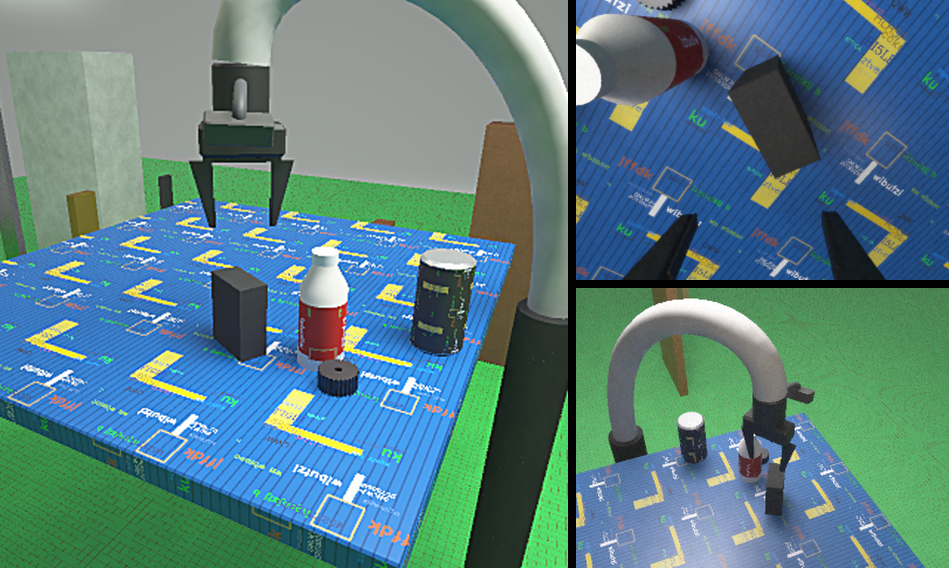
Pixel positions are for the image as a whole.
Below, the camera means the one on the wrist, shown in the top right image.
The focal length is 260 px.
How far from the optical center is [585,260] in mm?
375

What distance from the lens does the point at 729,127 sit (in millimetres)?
284

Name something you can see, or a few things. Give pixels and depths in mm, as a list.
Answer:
- box (775, 117): 175 mm
- bottle (620, 60): 139 mm

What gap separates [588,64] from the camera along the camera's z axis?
4.83 inches

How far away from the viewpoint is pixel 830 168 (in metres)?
0.297

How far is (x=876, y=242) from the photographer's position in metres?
0.339

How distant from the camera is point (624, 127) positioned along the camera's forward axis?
29.2 cm
